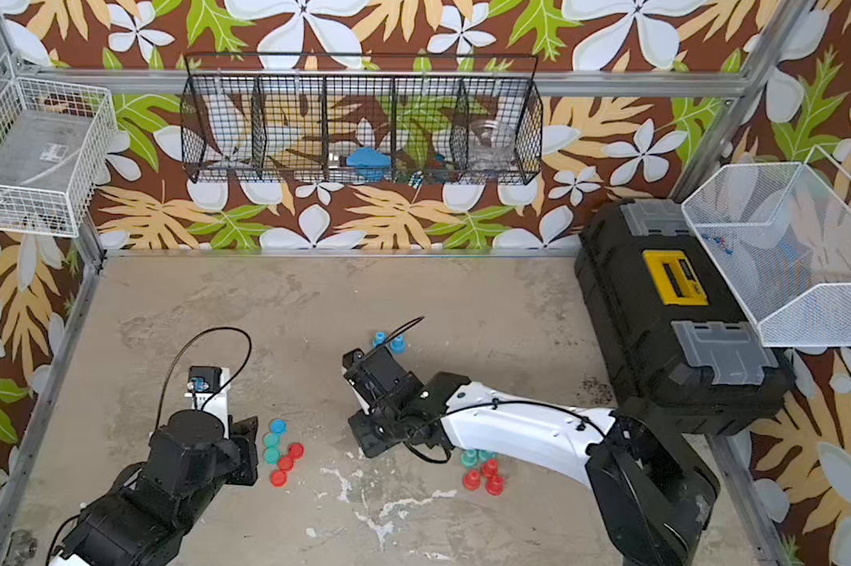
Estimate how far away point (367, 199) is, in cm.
116.7
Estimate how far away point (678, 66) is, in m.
0.950
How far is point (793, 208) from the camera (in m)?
0.874
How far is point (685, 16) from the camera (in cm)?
88.9
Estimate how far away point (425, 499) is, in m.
0.904
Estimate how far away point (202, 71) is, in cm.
93.9
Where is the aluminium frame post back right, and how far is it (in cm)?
(707, 136), 104.3 cm
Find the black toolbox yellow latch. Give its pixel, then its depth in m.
(668, 338), 0.882 m
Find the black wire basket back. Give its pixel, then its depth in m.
(327, 119), 0.986 m
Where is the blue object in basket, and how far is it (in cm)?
(369, 163), 95.9 cm
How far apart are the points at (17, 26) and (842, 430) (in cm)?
132.6
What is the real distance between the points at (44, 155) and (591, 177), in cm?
96.3
